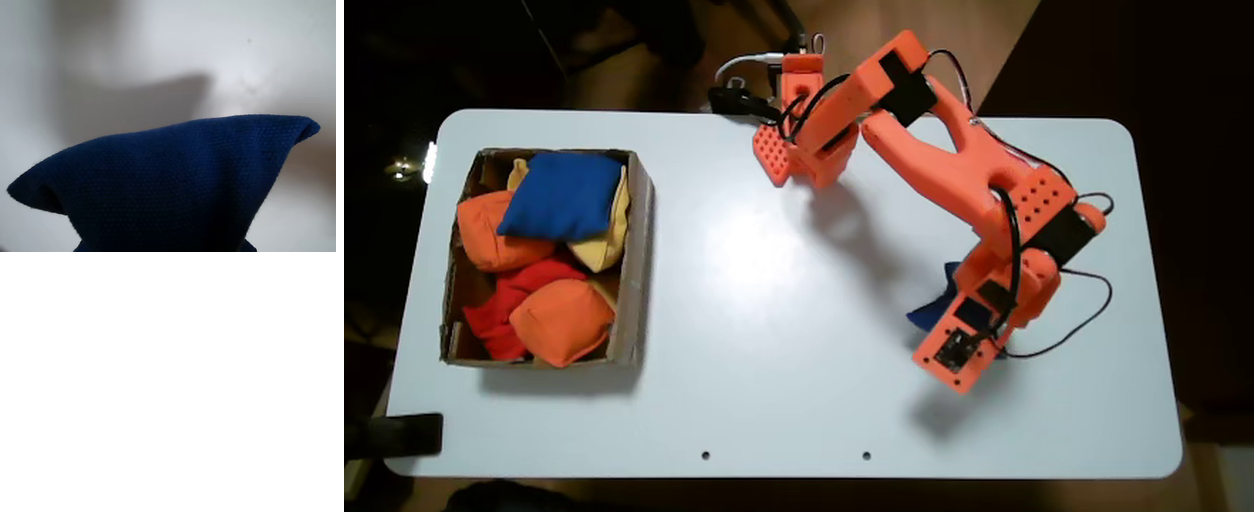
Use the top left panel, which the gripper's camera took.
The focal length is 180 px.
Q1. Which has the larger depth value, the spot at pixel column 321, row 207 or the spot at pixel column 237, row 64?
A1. Probably the spot at pixel column 321, row 207.

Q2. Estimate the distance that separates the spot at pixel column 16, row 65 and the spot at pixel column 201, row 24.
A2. About 14.0 cm, straight-line.

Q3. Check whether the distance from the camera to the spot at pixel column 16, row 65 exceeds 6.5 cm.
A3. Yes.

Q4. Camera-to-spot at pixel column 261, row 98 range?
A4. Maybe 13.9 cm.

